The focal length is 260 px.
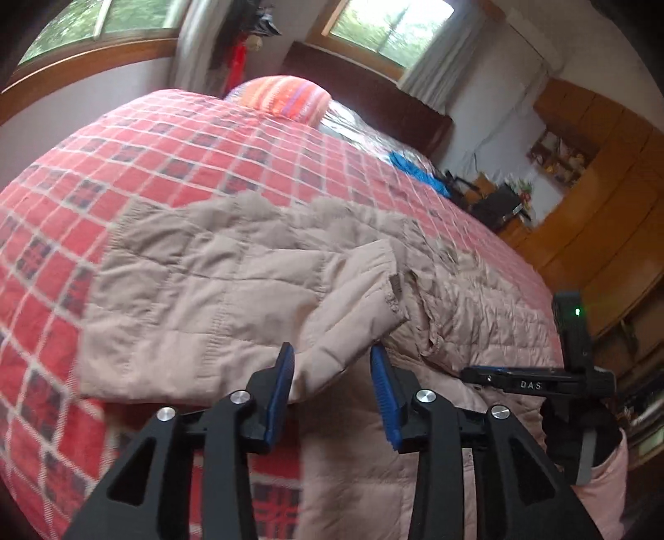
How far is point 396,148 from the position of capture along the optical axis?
6.433 feet

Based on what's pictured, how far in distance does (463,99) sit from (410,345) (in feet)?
9.202

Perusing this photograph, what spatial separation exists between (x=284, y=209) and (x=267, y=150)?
6.91 inches

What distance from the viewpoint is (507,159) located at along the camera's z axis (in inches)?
85.62

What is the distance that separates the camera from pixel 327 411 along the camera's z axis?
0.165 metres

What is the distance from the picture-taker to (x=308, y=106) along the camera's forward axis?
1066 mm

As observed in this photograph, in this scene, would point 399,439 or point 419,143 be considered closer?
point 399,439

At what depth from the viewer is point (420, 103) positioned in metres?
1.949

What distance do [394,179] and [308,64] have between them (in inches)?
87.83

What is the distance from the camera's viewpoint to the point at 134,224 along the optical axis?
0.184m

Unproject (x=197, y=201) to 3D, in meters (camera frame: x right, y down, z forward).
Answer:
(-0.150, -0.089, 0.242)

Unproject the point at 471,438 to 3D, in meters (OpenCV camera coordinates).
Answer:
(0.045, 0.051, 0.062)

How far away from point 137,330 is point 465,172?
3.125 meters

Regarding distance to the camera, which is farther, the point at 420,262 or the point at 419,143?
the point at 419,143

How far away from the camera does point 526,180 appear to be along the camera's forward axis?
7.273ft

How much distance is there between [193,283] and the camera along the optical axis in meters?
0.173

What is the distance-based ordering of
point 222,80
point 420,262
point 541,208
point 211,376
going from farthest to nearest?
point 541,208, point 222,80, point 420,262, point 211,376
